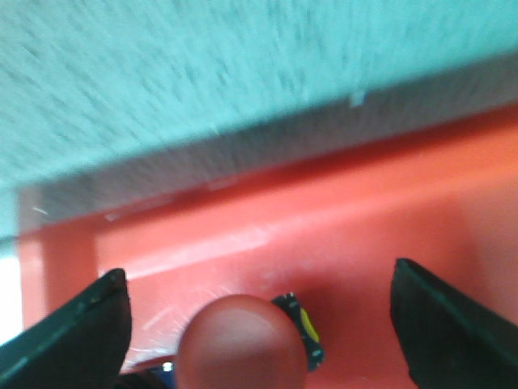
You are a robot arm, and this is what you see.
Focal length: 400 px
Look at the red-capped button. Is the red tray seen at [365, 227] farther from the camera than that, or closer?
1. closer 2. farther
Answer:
2. farther
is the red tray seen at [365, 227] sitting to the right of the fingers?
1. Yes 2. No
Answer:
1. Yes
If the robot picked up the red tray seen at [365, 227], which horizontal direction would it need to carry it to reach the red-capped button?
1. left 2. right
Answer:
1. left
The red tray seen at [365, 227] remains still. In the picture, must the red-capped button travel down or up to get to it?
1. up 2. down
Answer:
1. up
